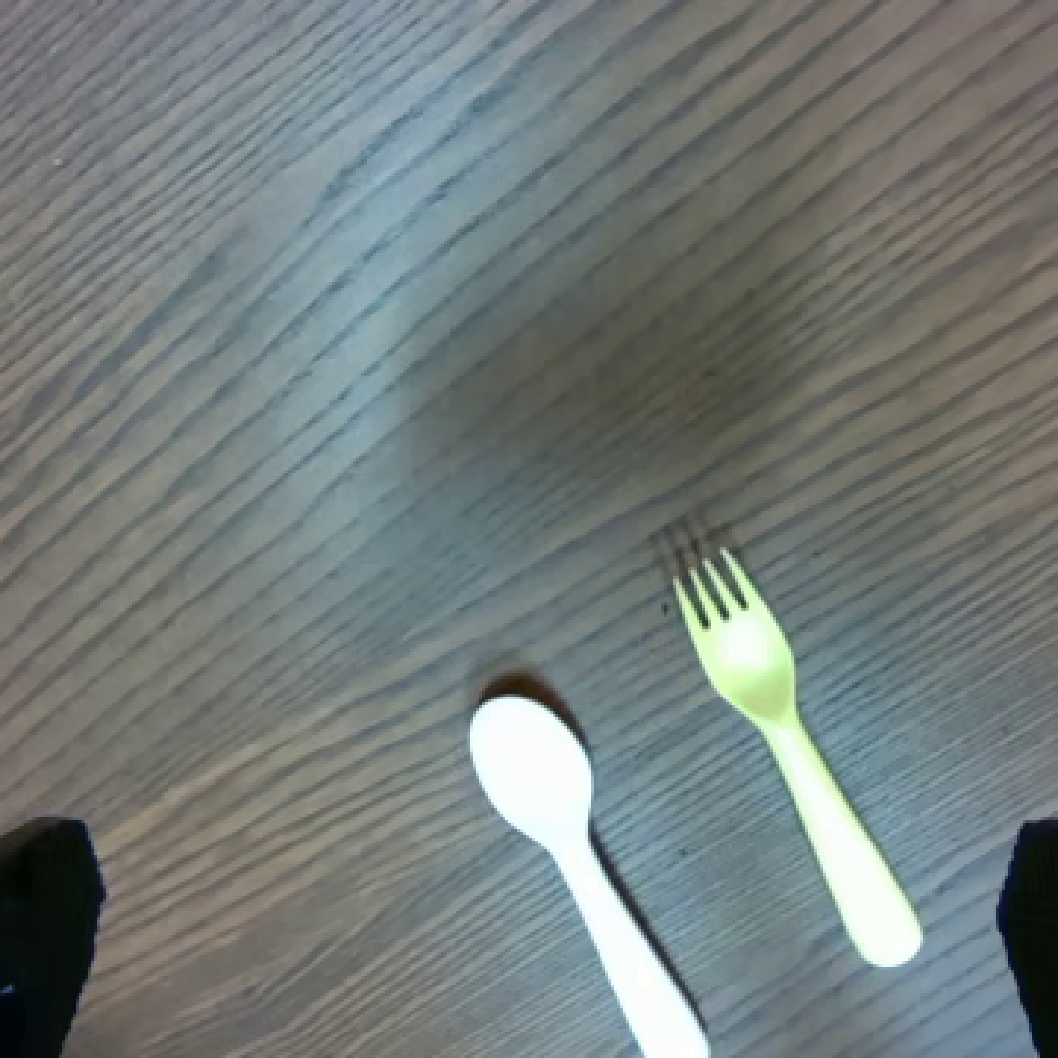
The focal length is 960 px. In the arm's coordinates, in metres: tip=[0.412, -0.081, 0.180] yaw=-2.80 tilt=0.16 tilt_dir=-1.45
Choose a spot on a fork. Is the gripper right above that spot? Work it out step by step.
Fork: pixel (742, 648)
Where the gripper would land: (516, 472)
Offset right in the image ≈ 0.067 m
Offset up in the image ≈ -0.051 m
Image right, in the arm's axes = (cos(yaw), sin(yaw)) = (cos(-2.80), sin(-2.80)) = (-0.942, -0.335)
Image up, in the arm's axes = (-sin(yaw), cos(yaw)) = (0.335, -0.942)
Move = offset right * image right + offset up * image up = 0.067 * (-0.942, -0.335) + (-0.051) * (0.335, -0.942) = (-0.080, 0.026) m
New position = tip + move = (0.412, -0.081) + (-0.080, 0.026) = (0.332, -0.055) m
Distance to move = sqrt((-0.080)^2 + 0.026^2) = 0.084 m
Lined up (within 0.02 m)? 0.084 >= 0.02, so no
